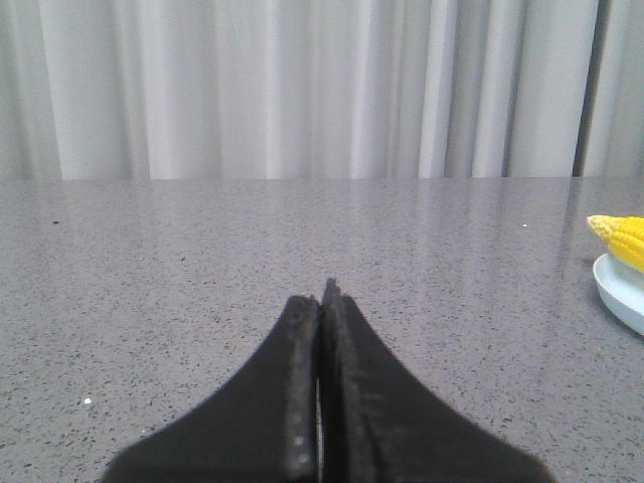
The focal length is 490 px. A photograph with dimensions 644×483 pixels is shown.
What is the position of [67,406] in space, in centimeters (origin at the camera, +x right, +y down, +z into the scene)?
(-13.2, 9.7, 25.8)

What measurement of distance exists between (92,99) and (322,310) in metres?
0.705

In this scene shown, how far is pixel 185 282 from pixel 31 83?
496 mm

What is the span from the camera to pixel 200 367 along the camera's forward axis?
0.290 metres

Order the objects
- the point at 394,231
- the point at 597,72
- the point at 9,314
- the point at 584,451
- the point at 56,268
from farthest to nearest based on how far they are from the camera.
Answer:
the point at 597,72 → the point at 394,231 → the point at 56,268 → the point at 9,314 → the point at 584,451

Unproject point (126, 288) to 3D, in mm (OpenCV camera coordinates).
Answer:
(-154, 54, 390)

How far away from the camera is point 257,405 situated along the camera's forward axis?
0.072 m

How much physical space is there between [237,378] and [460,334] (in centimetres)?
27.3

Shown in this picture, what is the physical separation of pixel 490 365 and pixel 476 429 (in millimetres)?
248

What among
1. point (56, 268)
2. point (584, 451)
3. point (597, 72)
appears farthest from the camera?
point (597, 72)

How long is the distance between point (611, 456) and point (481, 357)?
86 millimetres

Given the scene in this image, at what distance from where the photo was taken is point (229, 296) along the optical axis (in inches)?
14.86

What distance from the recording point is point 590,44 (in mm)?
733

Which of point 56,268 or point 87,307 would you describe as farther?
point 56,268

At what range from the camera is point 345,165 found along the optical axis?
2.530ft

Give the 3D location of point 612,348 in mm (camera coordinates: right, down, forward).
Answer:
(182, 81, 313)

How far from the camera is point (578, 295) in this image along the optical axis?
38.3 cm

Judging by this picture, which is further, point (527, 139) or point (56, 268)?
point (527, 139)

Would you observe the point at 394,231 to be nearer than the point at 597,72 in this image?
Yes

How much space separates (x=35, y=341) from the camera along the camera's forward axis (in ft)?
1.038

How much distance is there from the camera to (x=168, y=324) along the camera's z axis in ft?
1.109

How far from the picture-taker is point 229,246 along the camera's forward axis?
0.479 meters
